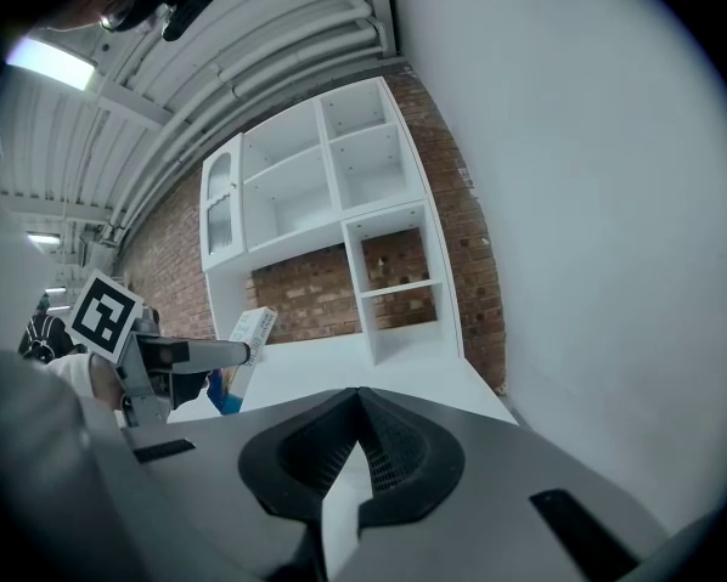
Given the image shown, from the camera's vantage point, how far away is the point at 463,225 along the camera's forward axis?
0.761 m

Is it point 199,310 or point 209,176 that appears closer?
point 209,176

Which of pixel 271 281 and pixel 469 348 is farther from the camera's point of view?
pixel 271 281

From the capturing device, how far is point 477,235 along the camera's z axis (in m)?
0.749

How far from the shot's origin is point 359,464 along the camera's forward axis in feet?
0.710

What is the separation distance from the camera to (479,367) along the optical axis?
767 millimetres

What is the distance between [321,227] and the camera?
59.3cm

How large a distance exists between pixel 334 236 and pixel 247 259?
1.313 ft

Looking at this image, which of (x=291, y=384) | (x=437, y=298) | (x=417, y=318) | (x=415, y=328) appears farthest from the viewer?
(x=417, y=318)

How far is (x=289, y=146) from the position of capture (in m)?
0.818

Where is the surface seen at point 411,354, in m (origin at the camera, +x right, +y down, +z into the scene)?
(0.168, 0.221, 0.612)

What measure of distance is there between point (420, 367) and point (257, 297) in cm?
94.8

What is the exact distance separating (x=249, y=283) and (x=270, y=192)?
21.21 inches

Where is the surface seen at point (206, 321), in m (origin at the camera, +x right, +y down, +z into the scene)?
(-1.165, 0.216, 1.110)

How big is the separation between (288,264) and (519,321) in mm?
1116

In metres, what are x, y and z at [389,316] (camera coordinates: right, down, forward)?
(0.122, 0.119, 0.843)

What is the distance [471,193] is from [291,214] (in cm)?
88.0

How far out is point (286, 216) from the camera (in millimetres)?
860

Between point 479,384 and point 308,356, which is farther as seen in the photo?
point 308,356

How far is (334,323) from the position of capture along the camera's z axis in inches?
35.61

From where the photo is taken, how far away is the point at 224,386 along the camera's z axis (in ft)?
0.522

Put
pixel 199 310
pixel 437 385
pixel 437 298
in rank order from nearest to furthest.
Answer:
pixel 437 385 < pixel 437 298 < pixel 199 310

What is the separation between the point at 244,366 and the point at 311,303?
760mm
